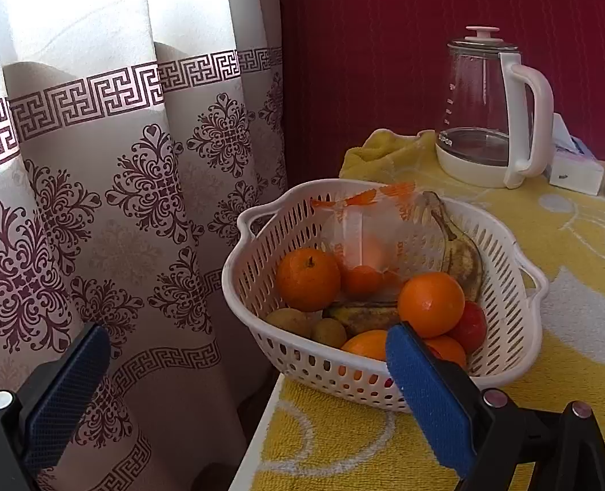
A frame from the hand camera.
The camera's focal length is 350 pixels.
**What's the distance to point (119, 326) from the camera position?**
442 mm

**What's the distance between point (130, 359) and point (382, 352)?**
435 mm

**Need depth of point (462, 122) from the camera.**
411 mm

**Distance between point (403, 334) and point (229, 178) please**
543 mm

**i need the depth for point (389, 288)**
222 mm

**how far away is point (403, 334) from the camera in this shot**
101 mm

